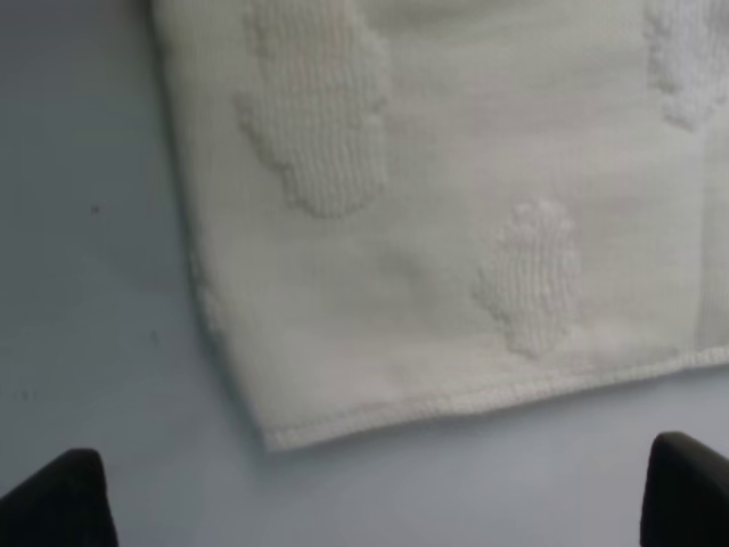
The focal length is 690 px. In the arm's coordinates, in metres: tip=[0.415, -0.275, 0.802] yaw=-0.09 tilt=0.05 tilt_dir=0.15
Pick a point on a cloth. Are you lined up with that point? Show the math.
Cloth: at (459, 202)
Going straight down, the gripper lands at: (359, 316)
Error right in the picture ≈ 0.025 m
Error up in the picture ≈ 0.027 m
Picture right, in the arm's axes = (cos(yaw), sin(yaw)) = (cos(-0.09), sin(-0.09)) = (0.996, -0.090)
Picture up, in the arm's axes = (-sin(yaw), cos(yaw)) = (0.090, 0.996)
Move = error right × picture right + error up × picture up = 0.025 × (0.996, -0.090) + 0.027 × (0.090, 0.996) = (0.027, 0.025) m
Goal = tip + move = (0.415, -0.275) + (0.027, 0.025) = (0.442, -0.250) m
Length of the move = √(0.027² + 0.025²) = 0.037 m
Lined up (within 0.02 m)? 0.037 ≥ 0.02, so no
